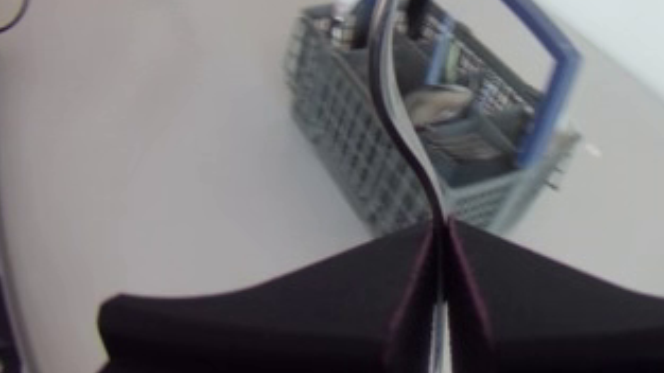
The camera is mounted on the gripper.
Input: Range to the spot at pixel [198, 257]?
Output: 0.37 m.
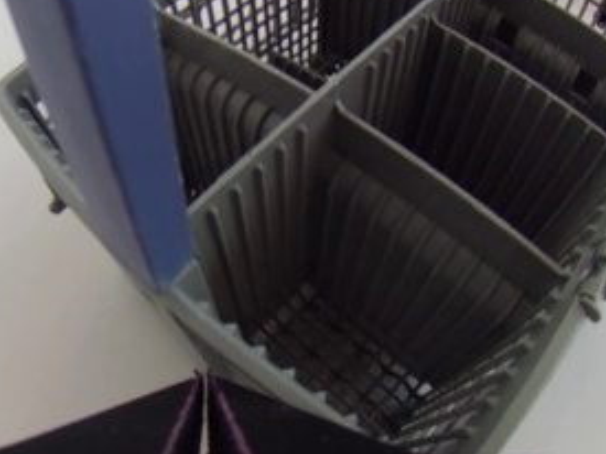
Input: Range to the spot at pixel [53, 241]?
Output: 0.22 m.
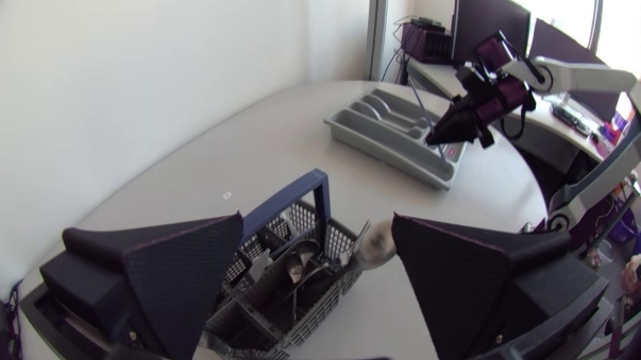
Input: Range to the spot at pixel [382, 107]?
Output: 0.71 m.
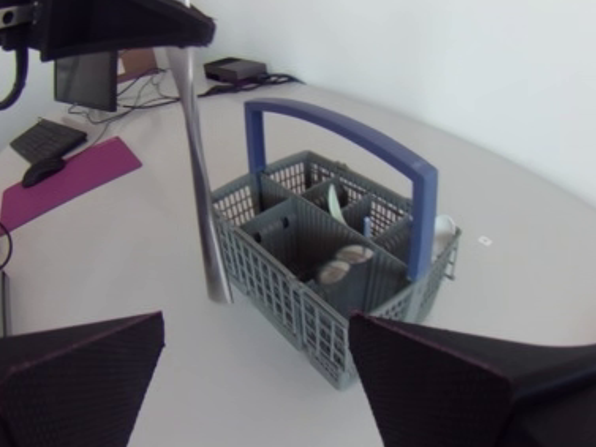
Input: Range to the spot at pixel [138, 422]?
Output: 0.28 m.
